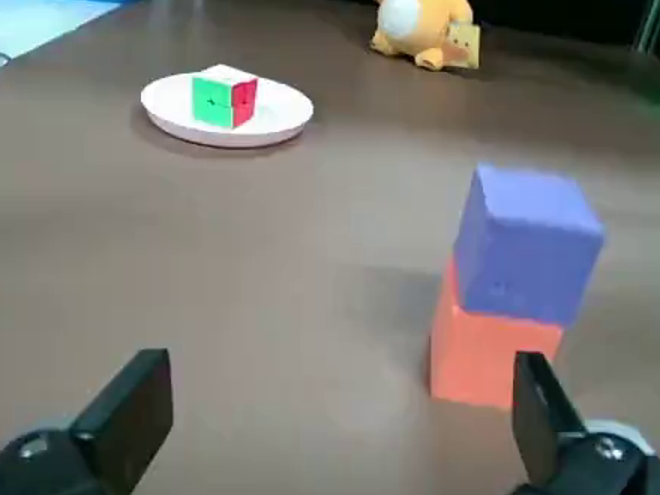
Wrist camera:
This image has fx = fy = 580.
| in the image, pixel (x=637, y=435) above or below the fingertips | below |
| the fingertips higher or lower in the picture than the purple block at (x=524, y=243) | lower |
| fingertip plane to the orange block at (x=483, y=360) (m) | 0.16 |
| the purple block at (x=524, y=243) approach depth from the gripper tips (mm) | 132 |
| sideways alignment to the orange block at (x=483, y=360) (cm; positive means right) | 6 |
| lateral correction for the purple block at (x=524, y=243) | right |
